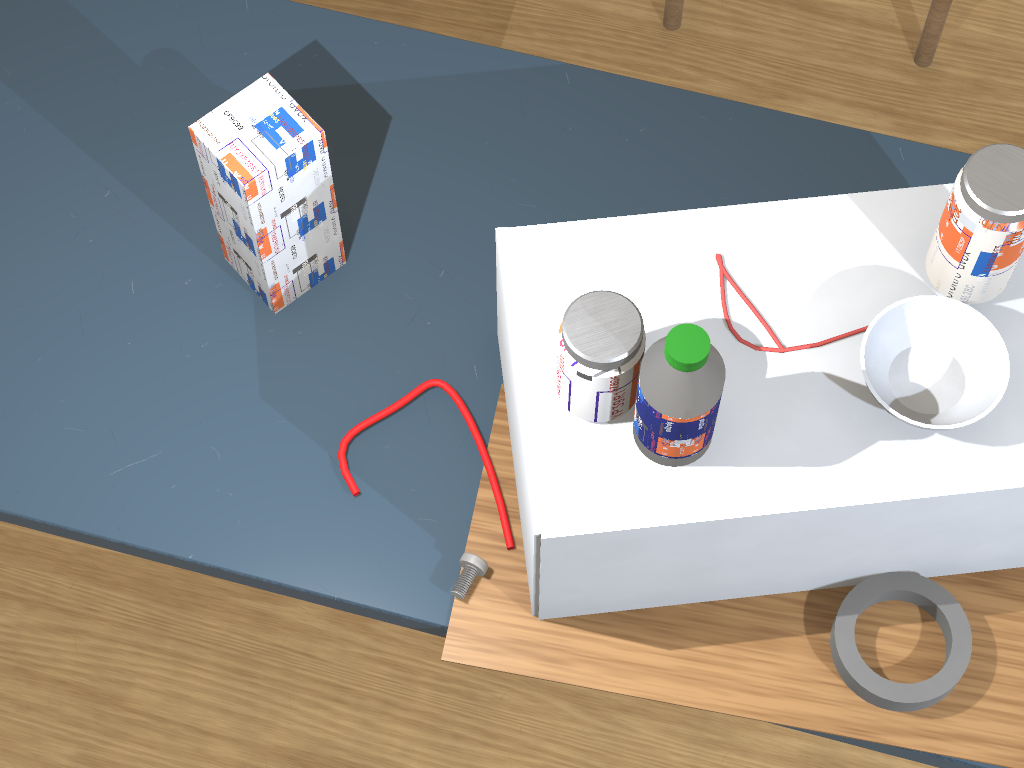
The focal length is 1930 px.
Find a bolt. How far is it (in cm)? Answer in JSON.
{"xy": [468, 573], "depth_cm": 153.6}
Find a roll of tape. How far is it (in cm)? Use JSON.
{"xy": [927, 601], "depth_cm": 152.2}
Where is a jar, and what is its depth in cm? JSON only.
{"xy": [600, 356], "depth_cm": 132.3}
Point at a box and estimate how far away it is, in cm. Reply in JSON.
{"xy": [270, 191], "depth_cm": 149.9}
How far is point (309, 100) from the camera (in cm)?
175.0
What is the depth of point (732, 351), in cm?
143.6
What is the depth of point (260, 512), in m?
1.58
